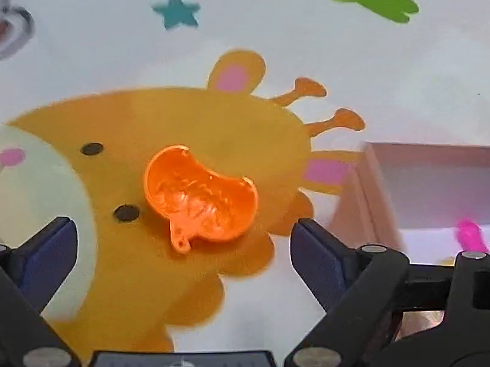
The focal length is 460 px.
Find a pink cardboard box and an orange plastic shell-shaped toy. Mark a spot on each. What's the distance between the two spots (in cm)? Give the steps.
Pink cardboard box: at (483, 172), depth: about 21.3 cm
Orange plastic shell-shaped toy: at (199, 200), depth: about 23.8 cm
Difference across the image: about 15.9 cm
Depth difference = 23.8 - 21.3 = 2.5 cm
Total distance = sqrt(difference across the image^2 + depth difference^2) = sqrt(15.9^2 + 2.5^2) = 16.1 cm
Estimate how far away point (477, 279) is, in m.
0.072
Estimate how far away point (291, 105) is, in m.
0.345
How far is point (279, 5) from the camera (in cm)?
44.5
